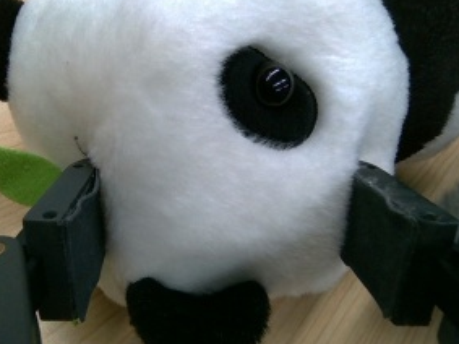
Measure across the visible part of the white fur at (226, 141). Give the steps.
Physical size ≈ 10.1 cm
Edge pixels: (26, 141), (396, 141)
Size in the image = 396 - 26 = 370 px
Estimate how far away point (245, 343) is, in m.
0.076
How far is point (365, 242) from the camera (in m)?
0.076
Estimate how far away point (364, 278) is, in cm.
7.7
